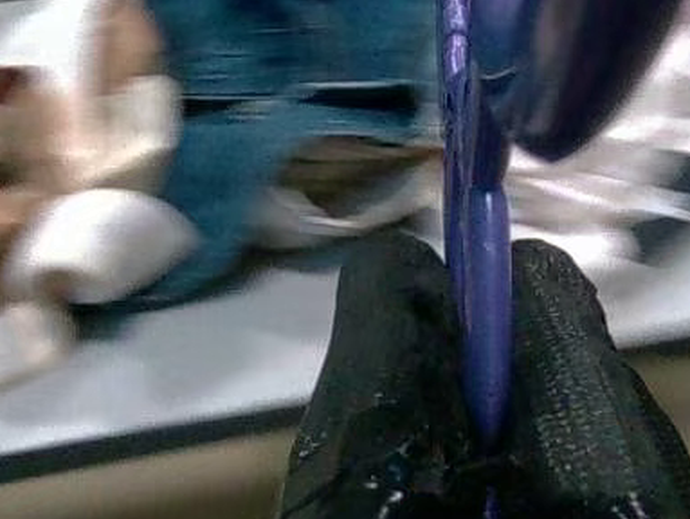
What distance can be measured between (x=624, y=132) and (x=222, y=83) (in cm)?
18.3

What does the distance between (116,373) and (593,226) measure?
0.660 ft

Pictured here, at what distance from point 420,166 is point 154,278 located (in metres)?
0.120

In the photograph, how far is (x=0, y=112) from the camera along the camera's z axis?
30.4 cm

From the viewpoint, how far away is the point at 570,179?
299 millimetres

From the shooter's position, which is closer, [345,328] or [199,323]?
[345,328]

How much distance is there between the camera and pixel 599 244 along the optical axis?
0.289 metres

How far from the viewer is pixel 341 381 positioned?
0.066m

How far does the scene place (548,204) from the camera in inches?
11.70

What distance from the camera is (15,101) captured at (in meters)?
0.300

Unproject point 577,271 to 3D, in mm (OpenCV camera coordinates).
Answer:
(27, 1, 82)

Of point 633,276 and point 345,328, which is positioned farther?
point 633,276

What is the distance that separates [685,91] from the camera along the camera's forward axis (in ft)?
1.066

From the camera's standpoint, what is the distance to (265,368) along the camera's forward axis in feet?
0.968

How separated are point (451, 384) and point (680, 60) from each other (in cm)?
33.8

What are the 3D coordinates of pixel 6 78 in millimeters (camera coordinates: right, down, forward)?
(-139, -75, 311)

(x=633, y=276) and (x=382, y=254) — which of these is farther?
(x=633, y=276)

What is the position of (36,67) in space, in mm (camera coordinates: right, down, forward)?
(-136, -85, 332)

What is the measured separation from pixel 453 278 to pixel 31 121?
0.258 meters

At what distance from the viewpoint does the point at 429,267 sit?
0.264ft

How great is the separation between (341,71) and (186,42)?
83 mm
